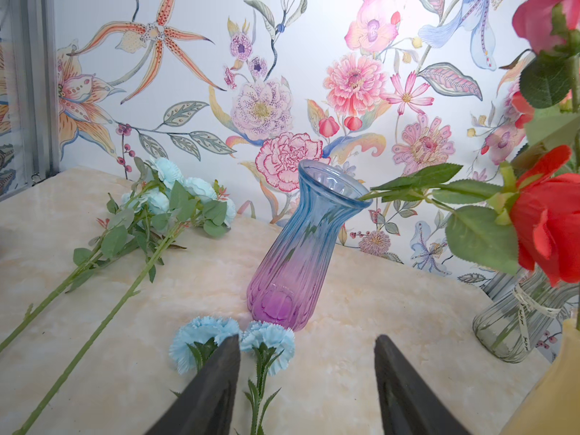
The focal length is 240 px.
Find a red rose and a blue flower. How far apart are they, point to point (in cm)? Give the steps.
Red rose: at (573, 215), depth ≈ 13.8 cm
Blue flower: at (261, 332), depth ≈ 27.7 cm
Difference in the image plane ≈ 23.9 cm
Depth difference = 27.7 - 13.8 = 13.9 cm
Straight-line distance = √(difference in the image plane² + depth difference²) = √(23.9² + 13.9²) = 27.6 cm
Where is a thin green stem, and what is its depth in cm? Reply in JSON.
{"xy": [170, 239], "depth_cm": 35.6}
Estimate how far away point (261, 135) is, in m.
0.500
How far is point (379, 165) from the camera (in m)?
0.562
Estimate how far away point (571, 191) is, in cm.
14.5
